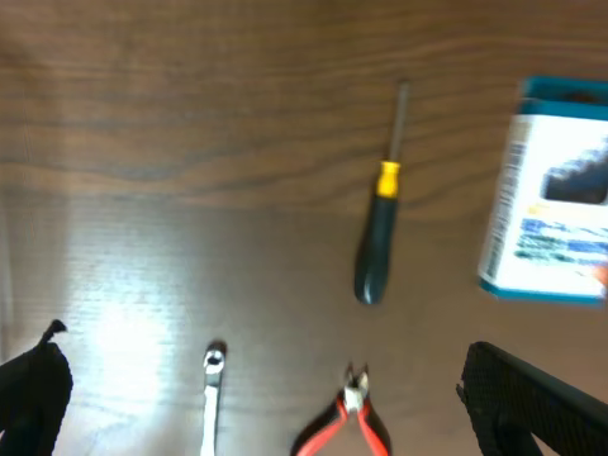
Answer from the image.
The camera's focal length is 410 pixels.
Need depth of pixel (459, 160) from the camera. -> ~29.2 cm
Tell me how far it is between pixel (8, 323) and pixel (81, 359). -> ~6.0 cm
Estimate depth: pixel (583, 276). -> ~29.8 cm
